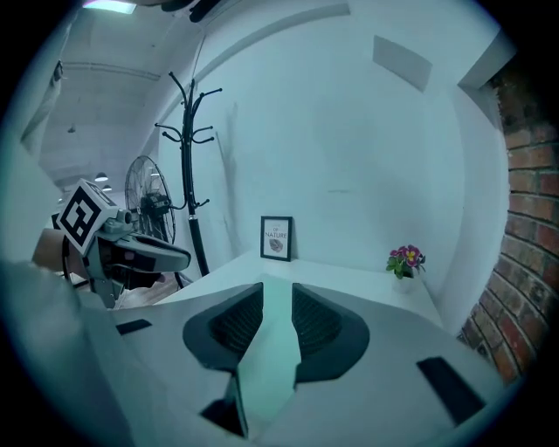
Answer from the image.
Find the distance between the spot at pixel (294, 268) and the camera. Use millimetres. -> Estimated at 531 mm.
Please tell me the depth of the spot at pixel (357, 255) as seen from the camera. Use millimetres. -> Looks like 468 mm.
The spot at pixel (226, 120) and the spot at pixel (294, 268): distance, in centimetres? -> Roughly 90.1 cm in a straight line.
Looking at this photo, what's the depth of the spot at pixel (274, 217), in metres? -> Approximately 0.605 m.
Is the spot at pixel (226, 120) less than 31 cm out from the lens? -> no
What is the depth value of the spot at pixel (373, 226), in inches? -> About 16.7 in.
